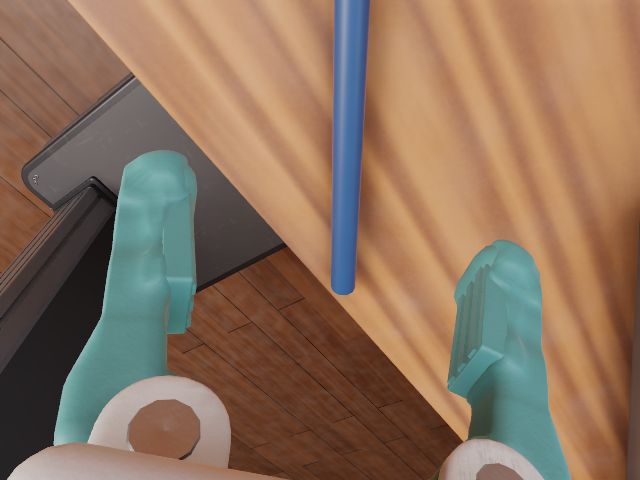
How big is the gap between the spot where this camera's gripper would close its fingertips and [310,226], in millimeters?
129

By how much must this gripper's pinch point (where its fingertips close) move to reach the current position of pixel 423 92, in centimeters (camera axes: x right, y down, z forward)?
(4.1, -6.2, 8.0)

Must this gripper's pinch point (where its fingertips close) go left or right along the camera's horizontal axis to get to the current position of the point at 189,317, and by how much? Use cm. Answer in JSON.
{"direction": "left", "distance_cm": 3.0}

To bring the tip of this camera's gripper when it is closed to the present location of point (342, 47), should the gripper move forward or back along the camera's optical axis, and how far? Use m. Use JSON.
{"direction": "forward", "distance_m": 0.058}

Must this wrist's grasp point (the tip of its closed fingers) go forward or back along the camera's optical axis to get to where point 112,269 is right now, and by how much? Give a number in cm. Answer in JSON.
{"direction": "back", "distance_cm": 4.1}

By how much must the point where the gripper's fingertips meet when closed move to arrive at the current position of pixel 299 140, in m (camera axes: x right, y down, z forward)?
(-0.014, -0.045, 0.097)

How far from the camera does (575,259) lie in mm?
257

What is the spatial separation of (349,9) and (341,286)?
0.142 m

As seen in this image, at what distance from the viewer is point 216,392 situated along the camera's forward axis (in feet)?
5.469

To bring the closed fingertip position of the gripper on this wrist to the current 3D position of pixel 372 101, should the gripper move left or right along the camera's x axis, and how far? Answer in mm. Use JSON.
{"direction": "right", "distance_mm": 19}

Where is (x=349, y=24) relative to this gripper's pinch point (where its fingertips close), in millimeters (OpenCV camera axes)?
(7, -79, 52)

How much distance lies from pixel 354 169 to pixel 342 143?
1.5 cm

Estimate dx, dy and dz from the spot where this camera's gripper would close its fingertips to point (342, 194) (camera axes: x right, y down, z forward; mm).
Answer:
(7, -19, 99)

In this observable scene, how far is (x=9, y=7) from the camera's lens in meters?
0.895

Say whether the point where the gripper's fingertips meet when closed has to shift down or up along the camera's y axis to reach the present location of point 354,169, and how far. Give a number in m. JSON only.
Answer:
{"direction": "up", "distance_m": 0.030}

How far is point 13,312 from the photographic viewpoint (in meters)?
0.617

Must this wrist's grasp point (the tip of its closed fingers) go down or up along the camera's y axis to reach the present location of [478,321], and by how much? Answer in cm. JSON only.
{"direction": "down", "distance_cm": 2.1}

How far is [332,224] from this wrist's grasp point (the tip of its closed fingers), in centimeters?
11.6

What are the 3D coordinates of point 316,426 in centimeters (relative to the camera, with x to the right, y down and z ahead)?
(-1.3, 71.7, 177.6)
